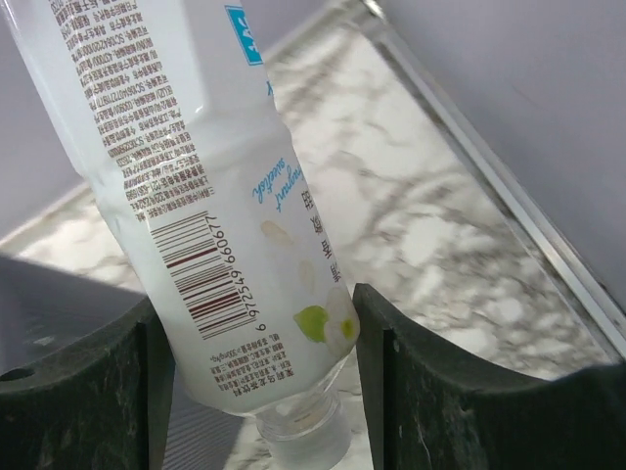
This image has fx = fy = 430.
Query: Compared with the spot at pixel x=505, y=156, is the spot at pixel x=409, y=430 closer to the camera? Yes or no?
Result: Yes
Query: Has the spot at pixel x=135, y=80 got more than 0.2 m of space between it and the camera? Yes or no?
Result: No
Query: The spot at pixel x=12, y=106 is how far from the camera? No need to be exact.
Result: Approx. 0.42 m
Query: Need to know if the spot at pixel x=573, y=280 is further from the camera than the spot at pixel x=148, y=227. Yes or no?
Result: Yes
